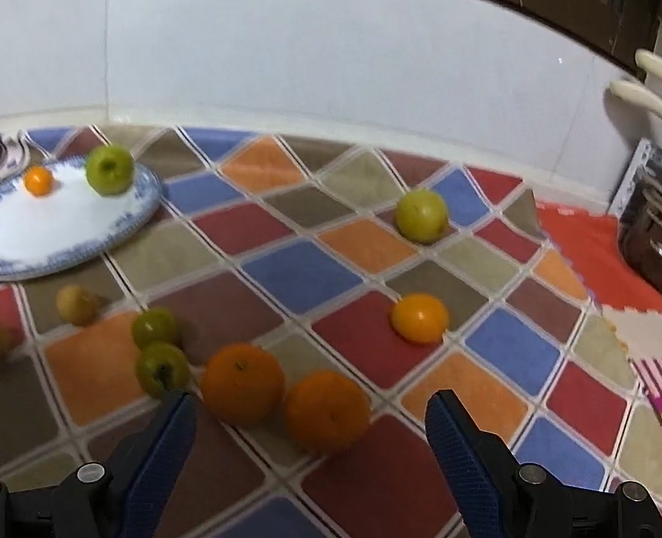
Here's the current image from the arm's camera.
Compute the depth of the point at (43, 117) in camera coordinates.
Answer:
~370 mm.
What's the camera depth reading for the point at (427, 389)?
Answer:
~224 mm.
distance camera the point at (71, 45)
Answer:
~326 mm.
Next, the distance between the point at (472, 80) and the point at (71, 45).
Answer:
~475 mm.
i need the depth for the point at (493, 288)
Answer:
~322 mm.
